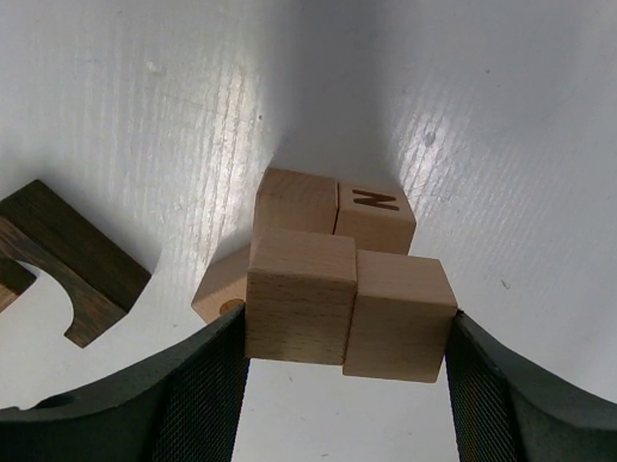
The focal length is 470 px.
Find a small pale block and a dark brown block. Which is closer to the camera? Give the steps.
Small pale block: pixel (405, 309), depth ≈ 13.4 cm
Dark brown block: pixel (36, 228), depth ≈ 17.2 cm
Depths: 13.4 < 17.2
Answer: small pale block
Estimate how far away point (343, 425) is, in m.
0.27
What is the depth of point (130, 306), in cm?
18.9
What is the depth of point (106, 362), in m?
0.23
